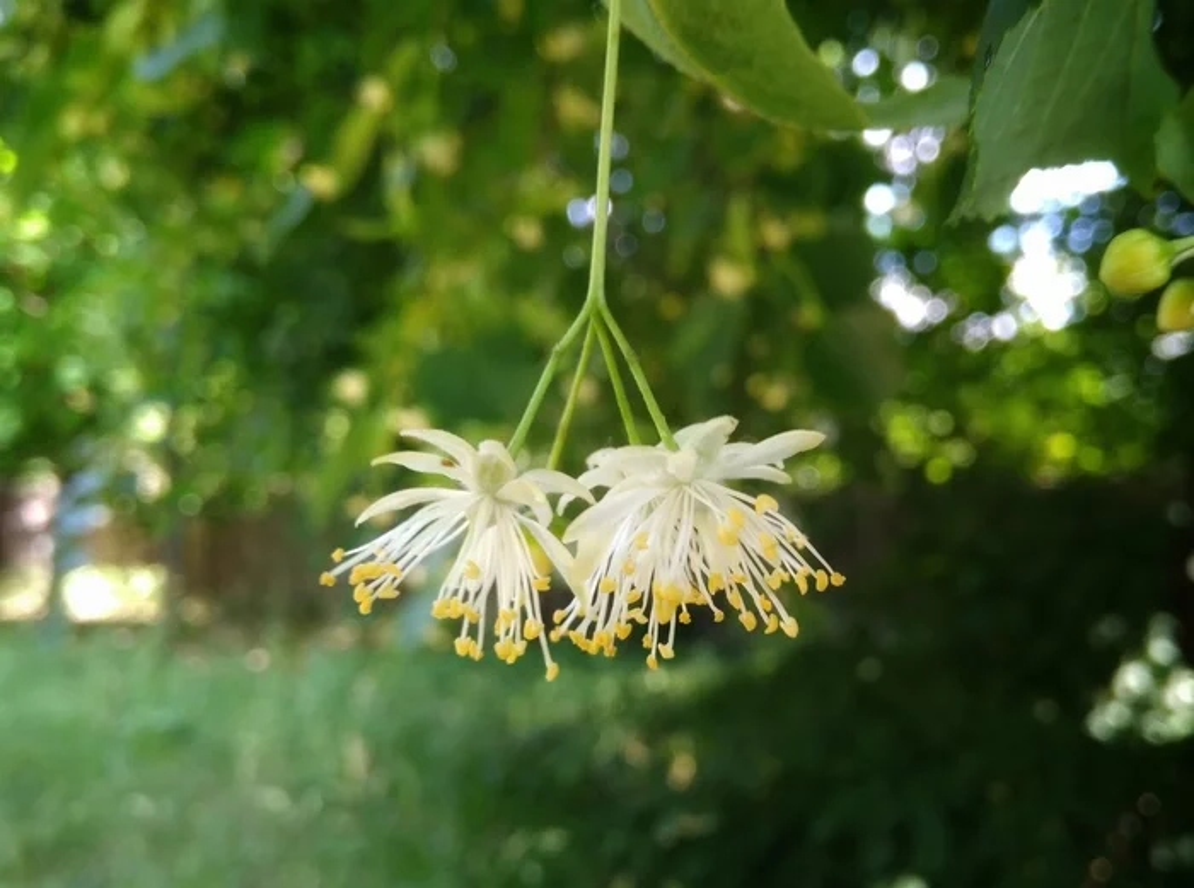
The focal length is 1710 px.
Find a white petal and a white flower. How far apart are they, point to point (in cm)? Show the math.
White petal: pixel (408, 501), depth ≈ 9.5 cm
White flower: pixel (686, 539), depth ≈ 9.7 cm
Offset across the image ≈ 1.6 cm
Depth offset = 9.7 − 9.5 = 0.2 cm
Straight-line distance = √(offset across the image² + depth offset²) = √(1.6² + 0.2²) = 1.6 cm
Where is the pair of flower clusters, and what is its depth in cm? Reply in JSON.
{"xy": [614, 544], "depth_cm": 9.9}
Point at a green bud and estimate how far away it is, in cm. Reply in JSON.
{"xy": [1136, 263], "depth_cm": 9.0}
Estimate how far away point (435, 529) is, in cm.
10.5
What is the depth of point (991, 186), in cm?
8.9
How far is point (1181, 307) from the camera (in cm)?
9.1
